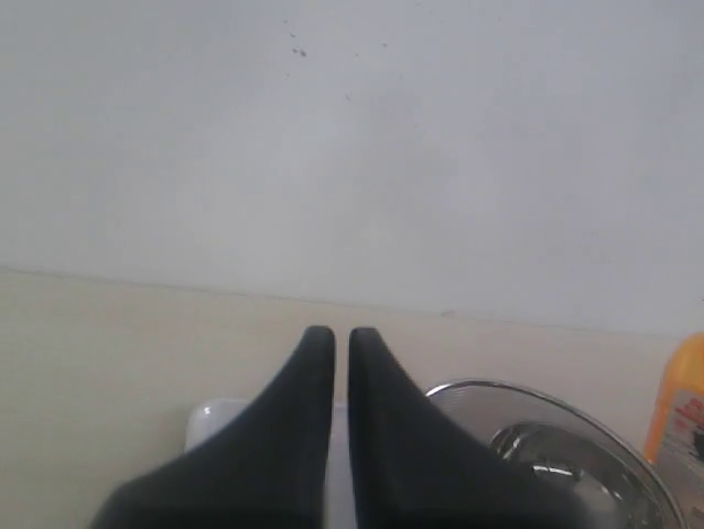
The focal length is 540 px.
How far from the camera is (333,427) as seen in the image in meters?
0.091

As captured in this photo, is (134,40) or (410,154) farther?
(410,154)

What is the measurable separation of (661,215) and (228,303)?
598 mm

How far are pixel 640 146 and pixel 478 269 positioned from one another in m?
0.256

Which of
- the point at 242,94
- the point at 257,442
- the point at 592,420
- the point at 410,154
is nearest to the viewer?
the point at 257,442

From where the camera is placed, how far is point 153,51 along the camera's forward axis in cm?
53.8

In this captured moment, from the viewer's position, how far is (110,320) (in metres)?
0.596

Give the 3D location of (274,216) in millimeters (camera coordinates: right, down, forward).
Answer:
(-92, -57, 643)

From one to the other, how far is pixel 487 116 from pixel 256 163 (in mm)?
276

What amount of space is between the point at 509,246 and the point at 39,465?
57.2cm

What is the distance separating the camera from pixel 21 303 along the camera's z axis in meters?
0.586

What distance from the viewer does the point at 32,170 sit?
1.864 ft

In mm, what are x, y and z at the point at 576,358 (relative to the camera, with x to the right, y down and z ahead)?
(303, 127, 746)

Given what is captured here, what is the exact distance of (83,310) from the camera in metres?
0.601

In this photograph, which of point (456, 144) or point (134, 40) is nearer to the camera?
point (134, 40)

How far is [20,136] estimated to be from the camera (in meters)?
0.552

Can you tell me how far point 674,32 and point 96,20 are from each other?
2.075 feet

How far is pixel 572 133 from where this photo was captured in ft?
2.191

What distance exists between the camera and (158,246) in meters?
0.634

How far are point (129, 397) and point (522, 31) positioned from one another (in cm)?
55.0

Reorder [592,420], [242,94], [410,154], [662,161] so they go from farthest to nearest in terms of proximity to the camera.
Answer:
[662,161], [410,154], [242,94], [592,420]

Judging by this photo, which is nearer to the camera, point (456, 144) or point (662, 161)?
point (456, 144)

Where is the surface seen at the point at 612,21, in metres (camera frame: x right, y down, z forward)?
(0.292, -0.273, 0.605)
